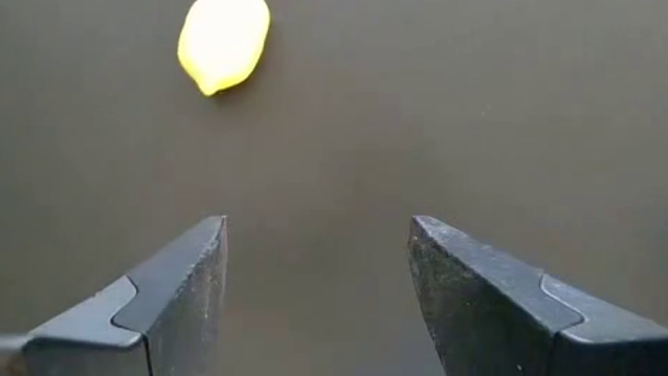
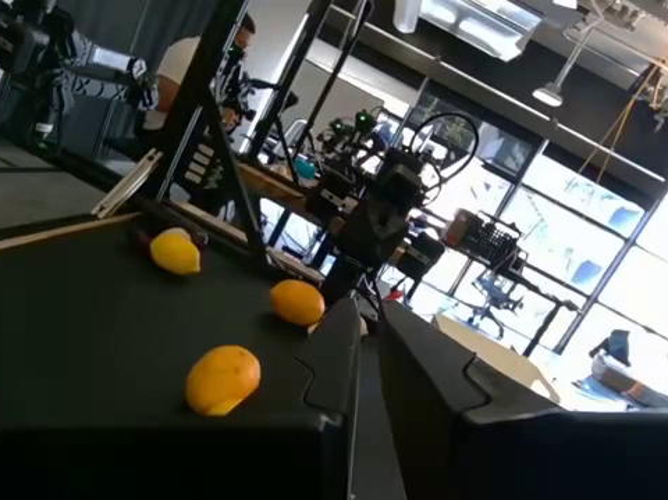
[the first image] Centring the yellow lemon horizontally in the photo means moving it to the right.
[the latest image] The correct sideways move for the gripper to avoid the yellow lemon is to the right.
